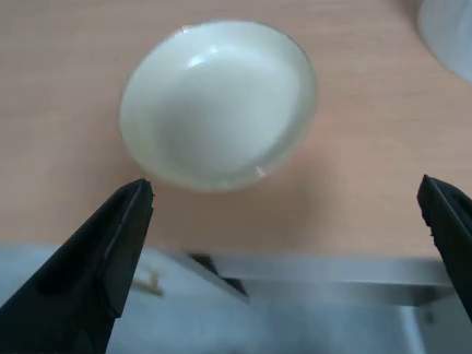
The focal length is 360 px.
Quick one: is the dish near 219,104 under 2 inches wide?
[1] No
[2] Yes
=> 1
